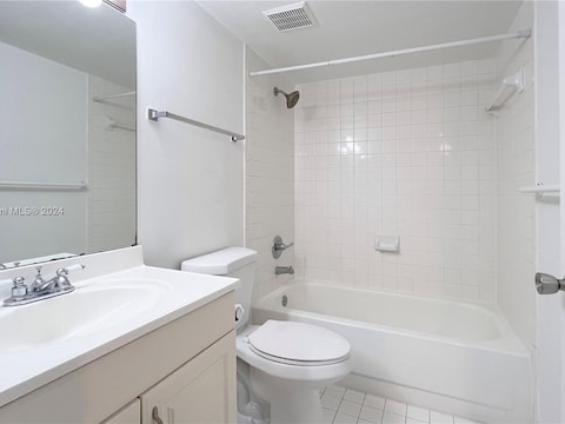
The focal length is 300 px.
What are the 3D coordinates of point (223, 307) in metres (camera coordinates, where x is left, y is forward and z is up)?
(0.19, 0.95, -0.30)

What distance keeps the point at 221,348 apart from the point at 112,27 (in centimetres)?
124

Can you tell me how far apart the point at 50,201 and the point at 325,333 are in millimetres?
1233

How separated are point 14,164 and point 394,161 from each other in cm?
220

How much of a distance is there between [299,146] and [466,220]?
1423 millimetres

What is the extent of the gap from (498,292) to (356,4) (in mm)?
1967

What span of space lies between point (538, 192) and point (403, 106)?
1346 mm

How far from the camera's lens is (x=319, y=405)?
1.36 m

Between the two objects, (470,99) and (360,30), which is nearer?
(360,30)

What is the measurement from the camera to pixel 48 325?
84cm

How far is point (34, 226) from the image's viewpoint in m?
0.96

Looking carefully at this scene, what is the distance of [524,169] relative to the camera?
1469 mm

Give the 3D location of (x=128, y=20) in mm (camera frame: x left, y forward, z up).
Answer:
(604, 1204, 755)

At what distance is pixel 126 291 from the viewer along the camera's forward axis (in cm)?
99

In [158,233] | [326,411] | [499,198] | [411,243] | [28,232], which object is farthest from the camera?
[411,243]

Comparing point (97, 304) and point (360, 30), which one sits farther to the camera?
point (360, 30)

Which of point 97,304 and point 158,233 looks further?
point 158,233

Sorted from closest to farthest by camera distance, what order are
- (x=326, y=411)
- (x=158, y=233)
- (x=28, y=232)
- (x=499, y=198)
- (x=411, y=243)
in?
1. (x=28, y=232)
2. (x=158, y=233)
3. (x=326, y=411)
4. (x=499, y=198)
5. (x=411, y=243)

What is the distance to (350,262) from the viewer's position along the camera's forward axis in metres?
2.48

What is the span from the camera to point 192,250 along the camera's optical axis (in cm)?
153

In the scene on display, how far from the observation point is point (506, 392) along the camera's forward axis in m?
1.41

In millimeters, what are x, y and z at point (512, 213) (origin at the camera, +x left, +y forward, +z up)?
(-1290, 1652, -10)

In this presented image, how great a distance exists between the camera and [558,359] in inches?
43.2
